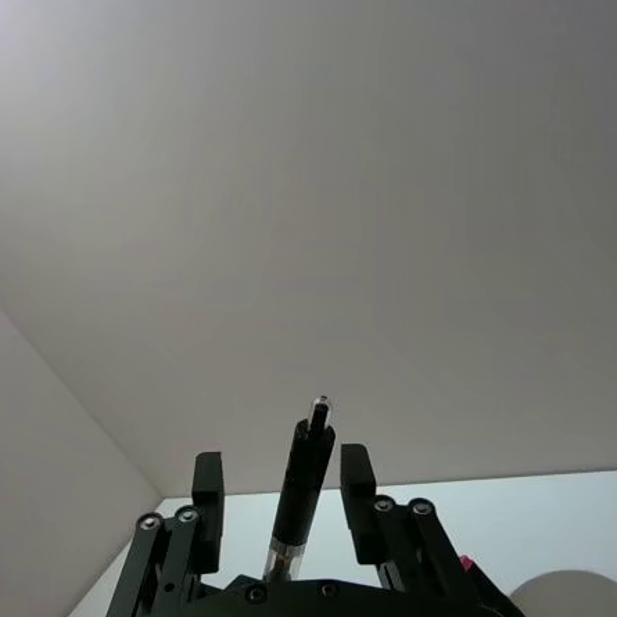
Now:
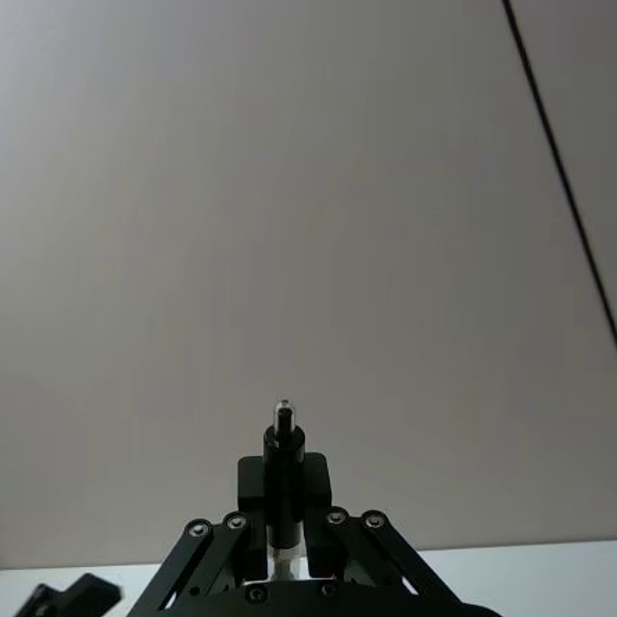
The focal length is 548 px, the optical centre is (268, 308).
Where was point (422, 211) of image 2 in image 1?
[560, 94]
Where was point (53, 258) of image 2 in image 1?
[168, 209]
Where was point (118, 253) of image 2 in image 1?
[229, 194]
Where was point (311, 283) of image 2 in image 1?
[433, 197]
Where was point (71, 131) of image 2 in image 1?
[166, 76]
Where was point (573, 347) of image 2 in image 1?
out of view
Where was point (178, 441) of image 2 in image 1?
[310, 375]
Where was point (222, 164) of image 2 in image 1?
[322, 81]
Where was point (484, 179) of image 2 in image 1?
out of view
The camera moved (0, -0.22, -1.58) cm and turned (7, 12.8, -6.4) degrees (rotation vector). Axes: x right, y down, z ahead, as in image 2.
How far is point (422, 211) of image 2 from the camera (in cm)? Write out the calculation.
In image 1: (560, 94)
Lens distortion: small
Without the rotation = (560, 94) rotated by (-7, -12.8, 6.4) degrees = (426, 206)
Parallax in y = 206 − 211 = -5 px, too small to triangulate
Depth by eye ≈ 40.7 cm
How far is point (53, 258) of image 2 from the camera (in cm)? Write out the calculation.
In image 1: (168, 209)
Lens distortion: small
Without the rotation = (168, 209) rotated by (-7, -12.8, 6.4) degrees = (46, 255)
Parallax in x = 46 − 53 = -7 px, too small to triangulate
Depth by eye ≈ 56.6 cm
